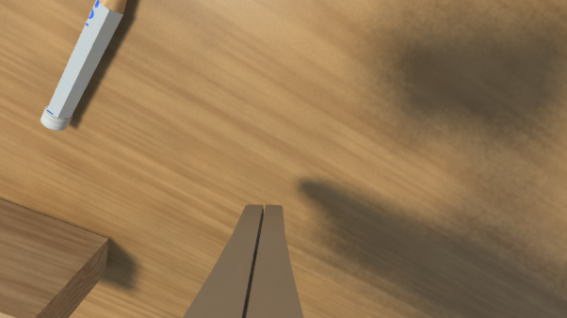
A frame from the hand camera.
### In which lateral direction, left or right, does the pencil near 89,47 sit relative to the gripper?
left

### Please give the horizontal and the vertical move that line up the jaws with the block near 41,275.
11.6 cm to the left, 5.5 cm down

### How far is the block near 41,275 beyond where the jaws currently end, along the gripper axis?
1.7 cm

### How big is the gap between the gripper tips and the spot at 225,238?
7.1 cm

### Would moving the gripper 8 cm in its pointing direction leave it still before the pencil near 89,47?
no

